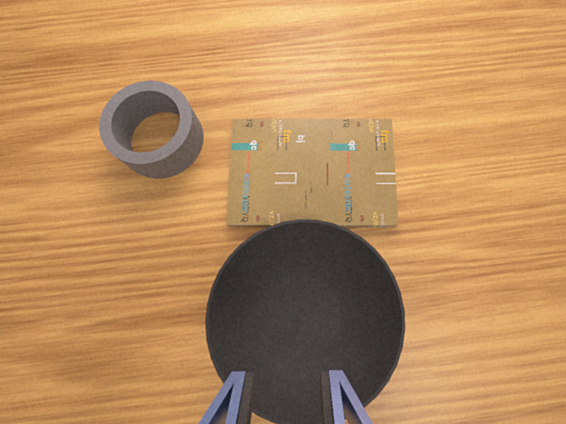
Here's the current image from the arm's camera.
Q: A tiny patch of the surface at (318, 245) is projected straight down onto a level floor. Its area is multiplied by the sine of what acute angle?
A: 39 deg.
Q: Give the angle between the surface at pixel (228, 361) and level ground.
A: 65 deg.
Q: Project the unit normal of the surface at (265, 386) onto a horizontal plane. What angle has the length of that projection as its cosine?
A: 35 deg.
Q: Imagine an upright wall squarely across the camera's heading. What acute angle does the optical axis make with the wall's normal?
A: 75 deg.
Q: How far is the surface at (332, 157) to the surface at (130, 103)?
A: 24.2 cm.
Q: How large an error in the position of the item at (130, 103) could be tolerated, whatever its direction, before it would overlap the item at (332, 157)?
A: 3.7 cm.
